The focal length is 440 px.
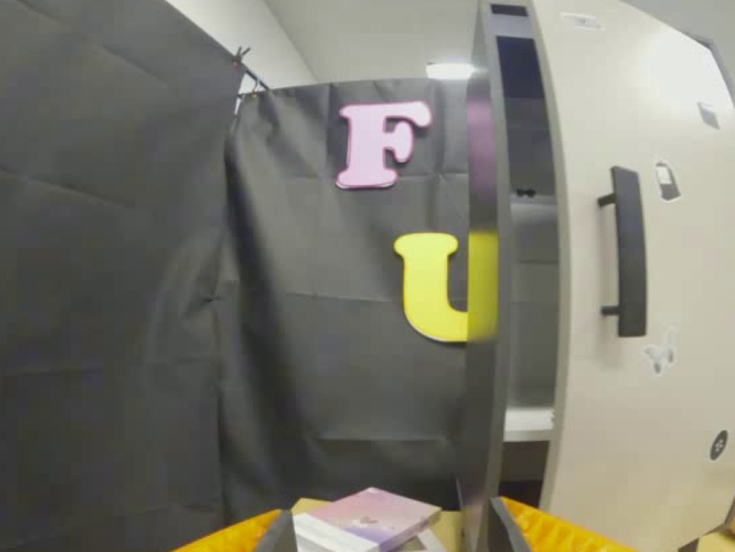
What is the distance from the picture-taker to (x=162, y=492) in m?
0.833

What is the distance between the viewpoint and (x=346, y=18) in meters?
2.444

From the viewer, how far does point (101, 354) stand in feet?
2.495

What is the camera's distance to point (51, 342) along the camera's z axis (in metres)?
0.640

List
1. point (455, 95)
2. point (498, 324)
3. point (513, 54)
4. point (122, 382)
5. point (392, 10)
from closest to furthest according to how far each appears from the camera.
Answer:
point (498, 324)
point (513, 54)
point (122, 382)
point (455, 95)
point (392, 10)

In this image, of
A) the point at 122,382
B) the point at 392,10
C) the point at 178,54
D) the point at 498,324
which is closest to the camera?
the point at 498,324

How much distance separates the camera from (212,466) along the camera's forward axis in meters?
1.020

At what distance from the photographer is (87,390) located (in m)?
0.707

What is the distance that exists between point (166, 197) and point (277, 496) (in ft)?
3.201

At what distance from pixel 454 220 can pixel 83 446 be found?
3.713 feet

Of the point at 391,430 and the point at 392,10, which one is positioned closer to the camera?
the point at 391,430

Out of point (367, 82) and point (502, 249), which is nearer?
point (502, 249)

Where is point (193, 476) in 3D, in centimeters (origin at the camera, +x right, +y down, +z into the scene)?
(-46.4, 59.6, 94.7)

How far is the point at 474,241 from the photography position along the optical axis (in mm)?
654

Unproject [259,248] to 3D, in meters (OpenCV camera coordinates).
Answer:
(-0.311, -0.089, 1.193)

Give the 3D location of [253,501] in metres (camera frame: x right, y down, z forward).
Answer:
(-0.338, 0.745, 1.056)

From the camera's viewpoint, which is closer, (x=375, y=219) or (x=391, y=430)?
(x=391, y=430)

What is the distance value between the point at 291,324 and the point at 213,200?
1.597 ft

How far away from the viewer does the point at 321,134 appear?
1.318m

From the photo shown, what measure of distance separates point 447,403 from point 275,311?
538 millimetres

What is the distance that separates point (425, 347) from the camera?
3.543ft

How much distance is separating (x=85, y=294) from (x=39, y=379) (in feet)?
0.739

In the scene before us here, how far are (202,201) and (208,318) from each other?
14.92 inches
